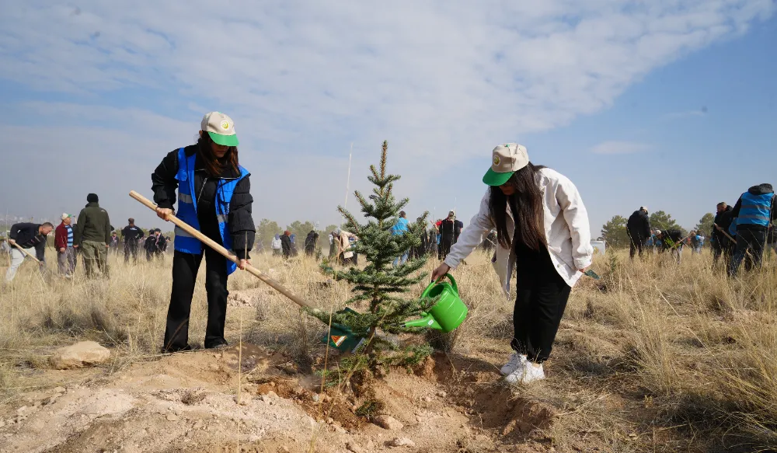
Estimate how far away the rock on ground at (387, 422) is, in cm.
285.2
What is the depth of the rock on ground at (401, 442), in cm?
261.1
